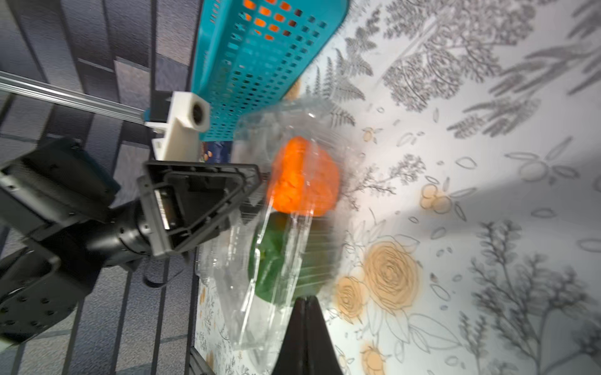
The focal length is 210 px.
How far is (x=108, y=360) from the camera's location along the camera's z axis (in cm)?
55.8

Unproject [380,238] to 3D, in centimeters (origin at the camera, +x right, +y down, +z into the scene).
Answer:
(5.3, 3.1, 14.4)

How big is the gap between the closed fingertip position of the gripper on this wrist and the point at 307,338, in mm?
25

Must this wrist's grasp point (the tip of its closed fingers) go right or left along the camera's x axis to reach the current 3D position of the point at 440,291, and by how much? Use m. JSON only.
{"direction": "right", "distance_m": 0.071}

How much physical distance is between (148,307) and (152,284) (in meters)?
0.06

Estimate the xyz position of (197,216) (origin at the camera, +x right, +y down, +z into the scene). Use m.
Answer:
(-0.082, 0.020, 0.162)

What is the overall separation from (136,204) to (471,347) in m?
0.27

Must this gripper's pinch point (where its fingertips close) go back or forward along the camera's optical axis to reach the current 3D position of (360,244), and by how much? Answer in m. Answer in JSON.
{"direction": "forward", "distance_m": 0.062}

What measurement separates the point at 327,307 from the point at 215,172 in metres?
0.14

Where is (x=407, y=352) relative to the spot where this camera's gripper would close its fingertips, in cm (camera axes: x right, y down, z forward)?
(5.9, 3.7, 2.5)

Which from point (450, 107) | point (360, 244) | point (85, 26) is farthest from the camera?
point (85, 26)

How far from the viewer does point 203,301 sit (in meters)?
0.58

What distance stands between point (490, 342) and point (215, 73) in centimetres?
28.5

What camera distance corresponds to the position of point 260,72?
244mm

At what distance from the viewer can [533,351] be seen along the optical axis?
0.266 ft

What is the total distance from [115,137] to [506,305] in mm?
976

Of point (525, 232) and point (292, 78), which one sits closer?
point (525, 232)

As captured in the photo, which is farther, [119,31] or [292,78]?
[119,31]

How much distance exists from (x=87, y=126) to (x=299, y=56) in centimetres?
82.0

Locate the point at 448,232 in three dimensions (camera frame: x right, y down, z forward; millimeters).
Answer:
(76, 22, 111)

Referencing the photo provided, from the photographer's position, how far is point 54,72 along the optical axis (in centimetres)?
59.4

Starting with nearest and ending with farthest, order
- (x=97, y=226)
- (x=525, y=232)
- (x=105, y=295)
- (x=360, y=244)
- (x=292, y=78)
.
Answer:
(x=525, y=232), (x=360, y=244), (x=97, y=226), (x=292, y=78), (x=105, y=295)

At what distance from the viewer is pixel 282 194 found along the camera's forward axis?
157mm

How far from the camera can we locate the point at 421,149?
12.8cm

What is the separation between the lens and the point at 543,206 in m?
0.08

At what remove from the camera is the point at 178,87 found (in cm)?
71.4

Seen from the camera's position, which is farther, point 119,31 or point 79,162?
point 119,31
